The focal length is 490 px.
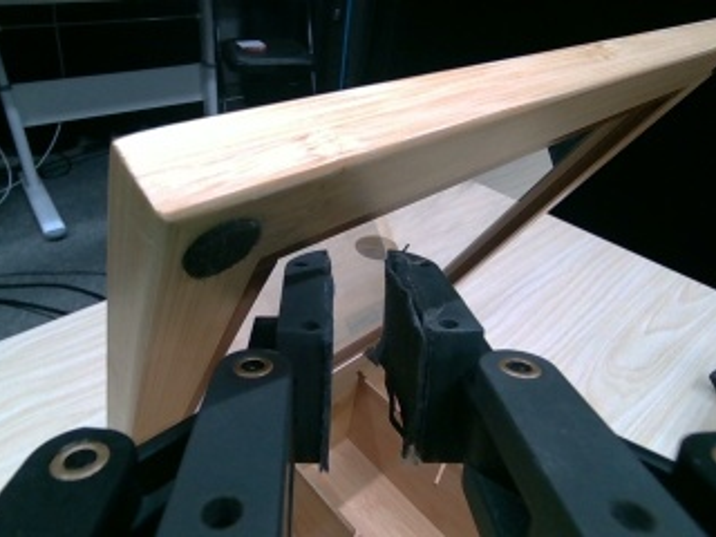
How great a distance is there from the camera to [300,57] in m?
2.033

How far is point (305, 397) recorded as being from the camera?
0.255 feet

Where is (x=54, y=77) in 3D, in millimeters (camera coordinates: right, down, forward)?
(-1060, -670, 1601)

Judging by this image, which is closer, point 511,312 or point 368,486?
point 368,486

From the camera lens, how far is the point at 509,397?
67mm

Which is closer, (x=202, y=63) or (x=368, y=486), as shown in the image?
(x=368, y=486)

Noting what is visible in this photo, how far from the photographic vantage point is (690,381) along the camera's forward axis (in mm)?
443

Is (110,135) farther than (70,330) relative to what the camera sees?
Yes

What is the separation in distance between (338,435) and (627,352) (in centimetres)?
29.1

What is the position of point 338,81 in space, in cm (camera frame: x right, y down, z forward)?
(-9.8, -92.1, 239.0)

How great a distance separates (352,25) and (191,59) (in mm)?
770

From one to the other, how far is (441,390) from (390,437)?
0.791 ft

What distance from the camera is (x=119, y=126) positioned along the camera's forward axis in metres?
2.148

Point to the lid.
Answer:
(379,135)

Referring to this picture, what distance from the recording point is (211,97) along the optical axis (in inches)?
75.03

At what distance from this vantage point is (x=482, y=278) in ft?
1.738

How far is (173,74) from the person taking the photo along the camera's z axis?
1837 mm

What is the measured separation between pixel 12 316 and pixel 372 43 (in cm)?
131.2
